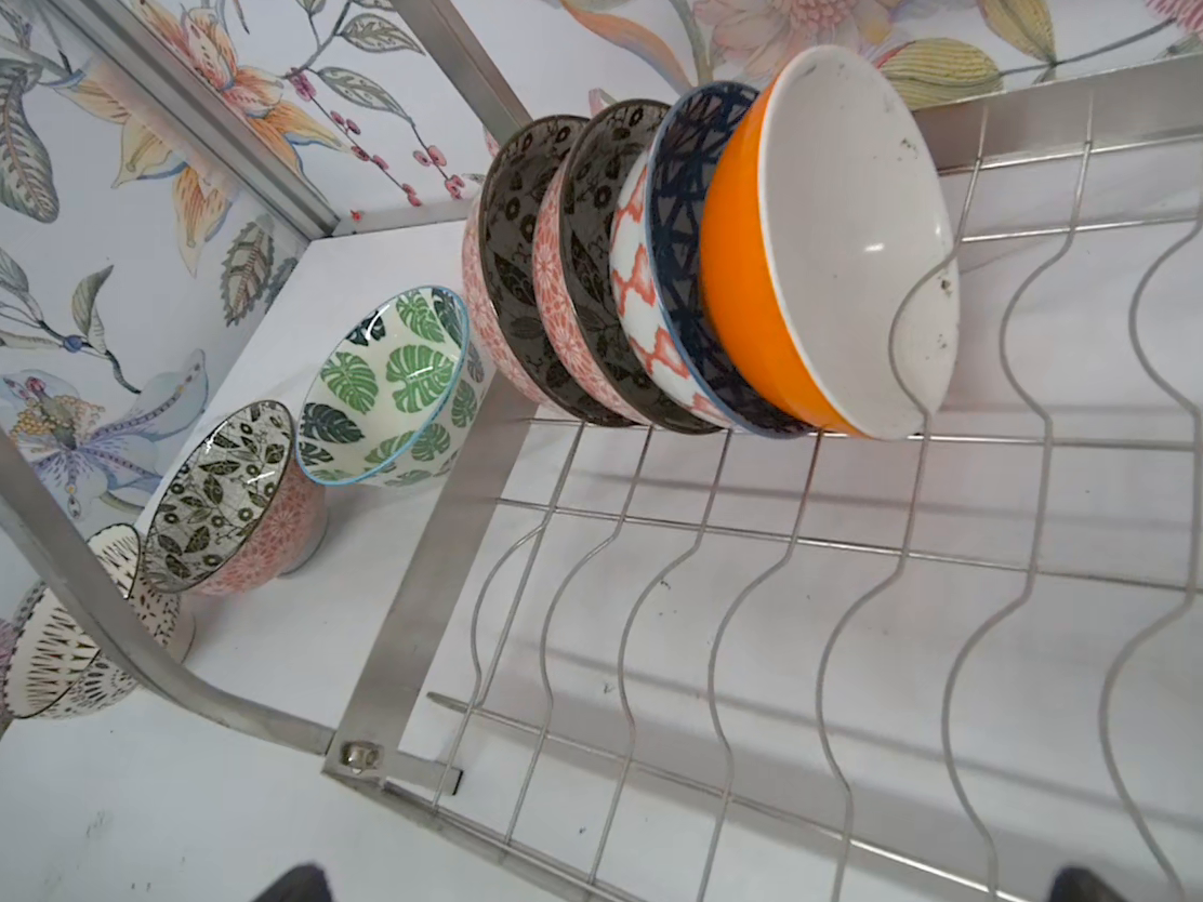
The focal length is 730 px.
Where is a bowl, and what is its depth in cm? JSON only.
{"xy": [819, 160], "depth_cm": 24.0}
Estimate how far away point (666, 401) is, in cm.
25.1
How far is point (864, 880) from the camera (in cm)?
23.2
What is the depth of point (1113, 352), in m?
0.27
